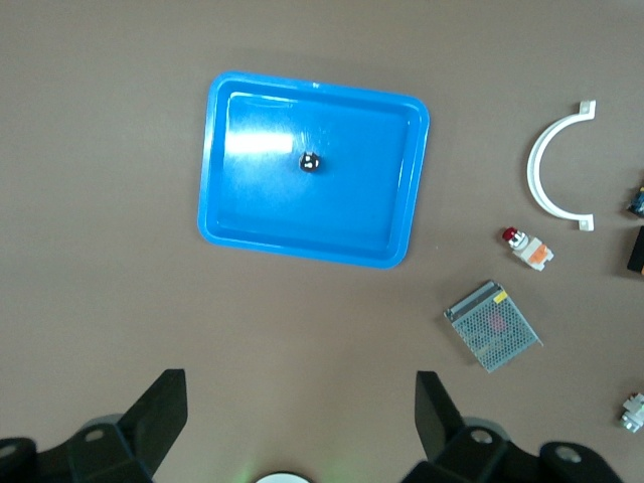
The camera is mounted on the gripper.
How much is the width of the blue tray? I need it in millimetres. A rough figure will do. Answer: approx. 335mm
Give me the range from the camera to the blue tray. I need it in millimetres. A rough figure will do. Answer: approx. 636mm
